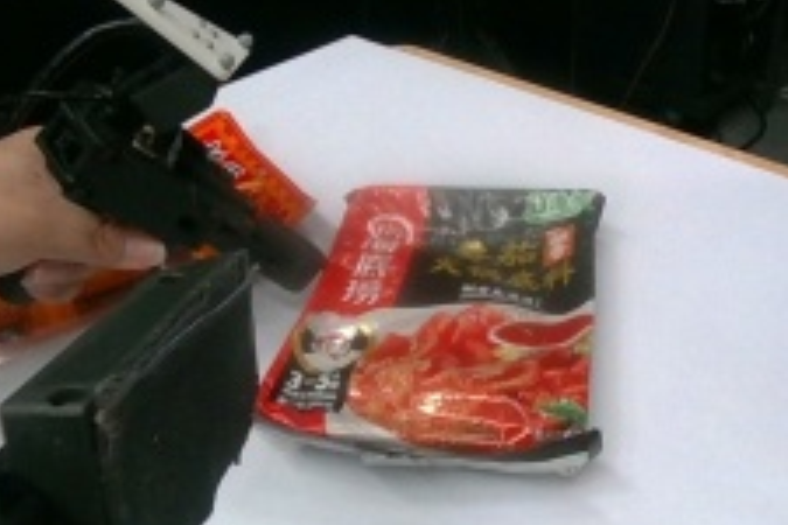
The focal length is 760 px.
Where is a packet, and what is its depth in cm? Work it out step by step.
Pixel: (429, 372)
Edges: (298, 323), (592, 332)
Apparent size = √((592 − 298)² + (332 − 323)²) = 294 px
Actual size ≈ 13.8 cm
Depth = focal length × actual size ÷ apparent size = 760 × 13.8 ÷ 294 = 35.7 cm
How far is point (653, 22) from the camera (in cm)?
163.5
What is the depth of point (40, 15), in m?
1.144
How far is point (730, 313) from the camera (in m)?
0.393
